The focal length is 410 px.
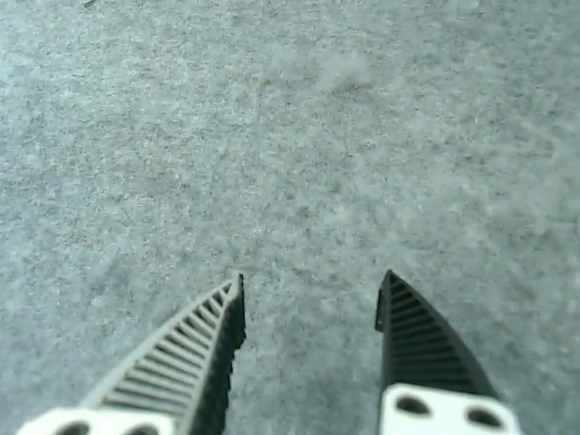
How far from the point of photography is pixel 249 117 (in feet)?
0.724

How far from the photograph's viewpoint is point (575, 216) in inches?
7.34

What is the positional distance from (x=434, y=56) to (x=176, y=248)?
7.10 inches

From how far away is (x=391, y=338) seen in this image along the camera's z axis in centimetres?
10.0

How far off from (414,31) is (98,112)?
0.190m

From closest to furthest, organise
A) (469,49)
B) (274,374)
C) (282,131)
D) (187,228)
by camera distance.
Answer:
(274,374)
(187,228)
(282,131)
(469,49)

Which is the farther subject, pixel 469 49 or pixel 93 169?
pixel 469 49

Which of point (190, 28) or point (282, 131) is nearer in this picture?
point (282, 131)

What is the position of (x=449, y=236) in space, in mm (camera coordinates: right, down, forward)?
(72, 8, 184)

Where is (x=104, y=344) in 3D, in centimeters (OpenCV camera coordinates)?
(-7.5, 5.2, 16.8)

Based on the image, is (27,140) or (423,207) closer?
(423,207)

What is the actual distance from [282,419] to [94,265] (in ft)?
0.345

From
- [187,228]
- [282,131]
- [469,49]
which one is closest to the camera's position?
[187,228]

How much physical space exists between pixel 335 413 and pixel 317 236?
0.239ft

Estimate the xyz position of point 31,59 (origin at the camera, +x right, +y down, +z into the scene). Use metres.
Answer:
(-0.158, -0.097, 0.251)

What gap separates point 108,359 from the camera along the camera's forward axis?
0.165 meters

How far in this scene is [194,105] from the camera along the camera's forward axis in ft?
0.743

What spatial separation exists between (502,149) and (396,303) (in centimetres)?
13.2

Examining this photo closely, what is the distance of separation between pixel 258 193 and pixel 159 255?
0.054 metres

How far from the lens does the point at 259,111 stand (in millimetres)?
223

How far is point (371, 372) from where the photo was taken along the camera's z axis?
160 mm

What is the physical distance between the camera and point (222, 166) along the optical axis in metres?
0.206

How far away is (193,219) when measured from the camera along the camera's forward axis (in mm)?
193
